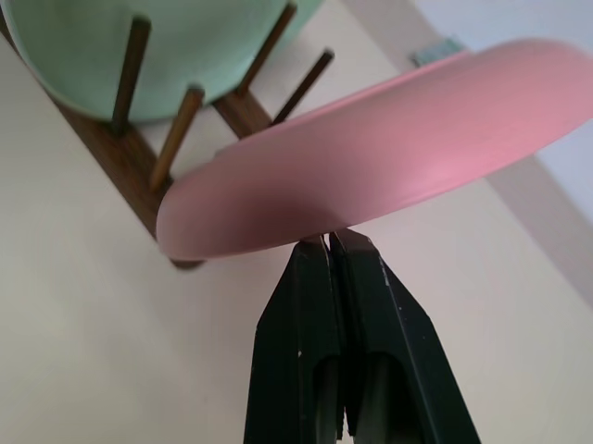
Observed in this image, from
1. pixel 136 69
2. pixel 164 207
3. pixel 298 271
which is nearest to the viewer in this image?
pixel 298 271

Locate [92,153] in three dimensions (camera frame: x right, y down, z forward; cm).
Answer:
(-12.4, -4.3, 22.6)

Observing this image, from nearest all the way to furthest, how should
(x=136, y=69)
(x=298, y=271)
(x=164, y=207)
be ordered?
(x=298, y=271) → (x=164, y=207) → (x=136, y=69)

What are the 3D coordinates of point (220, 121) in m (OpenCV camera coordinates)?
(-0.055, -0.078, 0.284)

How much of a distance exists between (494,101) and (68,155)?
229mm

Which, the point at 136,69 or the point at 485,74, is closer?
the point at 485,74

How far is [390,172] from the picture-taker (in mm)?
81

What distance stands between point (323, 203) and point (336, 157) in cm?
1.1

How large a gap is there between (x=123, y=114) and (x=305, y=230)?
0.172m

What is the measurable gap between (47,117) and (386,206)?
231 mm

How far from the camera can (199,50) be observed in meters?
0.243

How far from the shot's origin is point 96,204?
0.218 meters

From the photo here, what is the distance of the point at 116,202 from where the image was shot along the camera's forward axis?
0.737 feet

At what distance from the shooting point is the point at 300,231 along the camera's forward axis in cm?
8.4

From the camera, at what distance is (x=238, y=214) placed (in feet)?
0.292

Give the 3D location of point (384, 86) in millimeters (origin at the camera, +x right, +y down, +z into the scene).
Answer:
(23, -34, 92)

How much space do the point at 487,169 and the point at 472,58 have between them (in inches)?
1.31

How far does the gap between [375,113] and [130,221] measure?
7.25 inches

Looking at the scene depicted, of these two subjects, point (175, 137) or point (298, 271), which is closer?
point (298, 271)

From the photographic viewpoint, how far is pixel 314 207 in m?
0.082

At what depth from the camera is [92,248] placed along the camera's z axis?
0.672 feet

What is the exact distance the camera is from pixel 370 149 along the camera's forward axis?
0.269 feet
